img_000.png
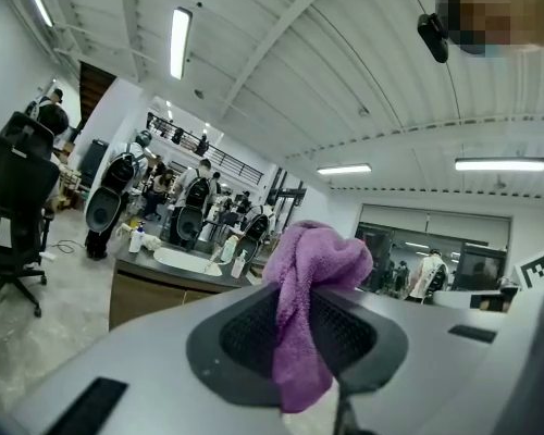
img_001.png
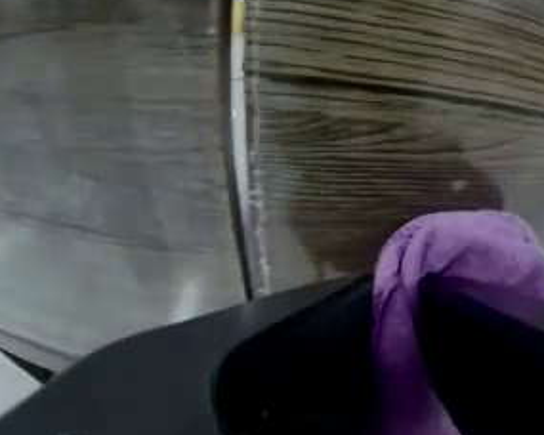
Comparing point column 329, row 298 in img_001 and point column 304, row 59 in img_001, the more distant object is point column 329, row 298 in img_001.
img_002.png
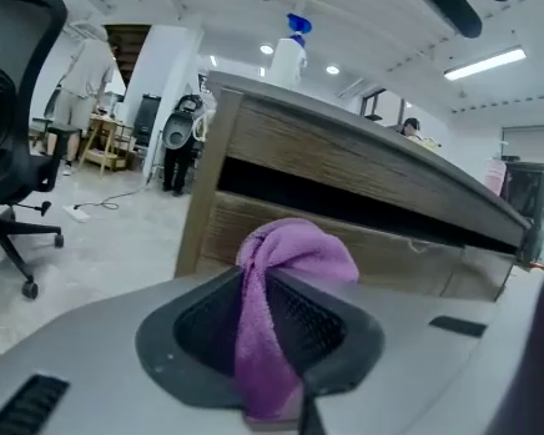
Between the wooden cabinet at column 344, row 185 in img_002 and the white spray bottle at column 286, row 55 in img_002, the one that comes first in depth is the wooden cabinet.
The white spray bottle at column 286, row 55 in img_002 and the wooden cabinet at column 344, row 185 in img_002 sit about 0.2 meters from each other.
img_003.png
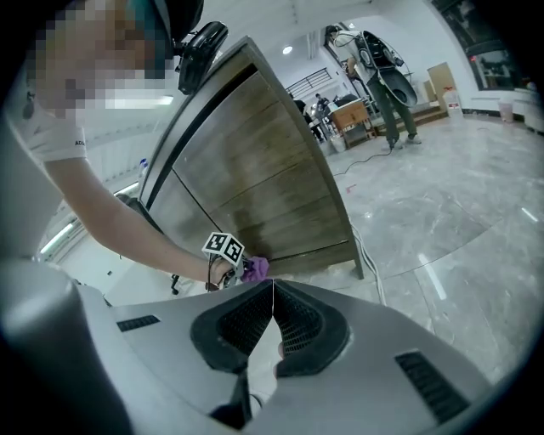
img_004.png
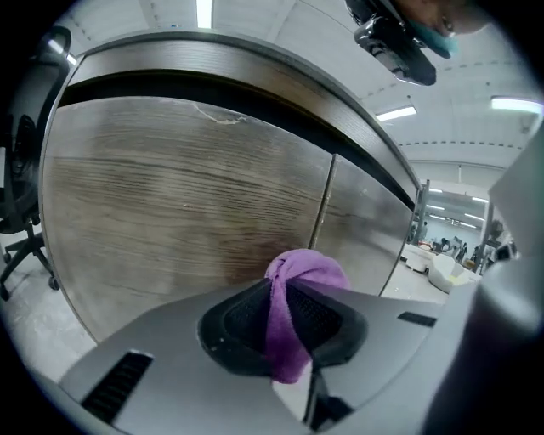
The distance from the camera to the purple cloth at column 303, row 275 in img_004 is 0.1 meters.
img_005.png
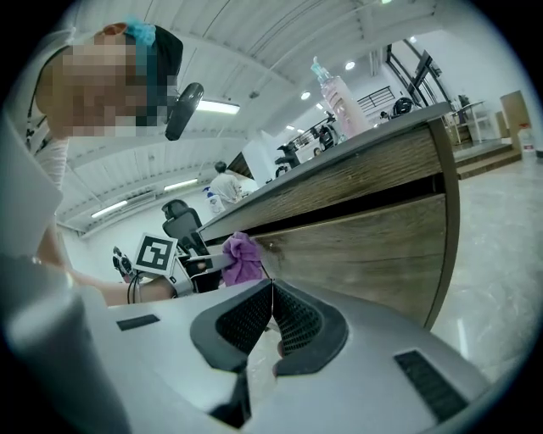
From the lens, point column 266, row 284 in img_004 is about 0.1 meters away.
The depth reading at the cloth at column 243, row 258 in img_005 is 0.3 meters.
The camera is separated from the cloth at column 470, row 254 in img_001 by 0.1 meters.
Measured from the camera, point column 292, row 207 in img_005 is 0.2 meters away.
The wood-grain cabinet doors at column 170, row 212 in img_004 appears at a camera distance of 0.1 meters.
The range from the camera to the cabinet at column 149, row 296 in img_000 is 0.7 meters.
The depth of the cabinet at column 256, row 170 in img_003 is 0.3 meters.
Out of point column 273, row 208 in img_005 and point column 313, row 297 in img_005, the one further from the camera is point column 273, row 208 in img_005.
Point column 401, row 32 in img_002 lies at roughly 1.5 meters from the camera.
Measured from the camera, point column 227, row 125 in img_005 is 2.7 meters away.
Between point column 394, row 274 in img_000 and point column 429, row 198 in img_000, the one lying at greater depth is point column 394, row 274 in img_000.
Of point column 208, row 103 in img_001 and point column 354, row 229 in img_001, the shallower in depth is point column 208, row 103 in img_001.
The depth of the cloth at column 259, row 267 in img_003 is 0.4 meters.
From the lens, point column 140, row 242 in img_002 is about 1.0 meters away.
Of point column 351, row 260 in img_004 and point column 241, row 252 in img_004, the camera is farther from point column 351, row 260 in img_004.
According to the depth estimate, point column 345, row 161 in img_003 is 1.6 meters from the camera.
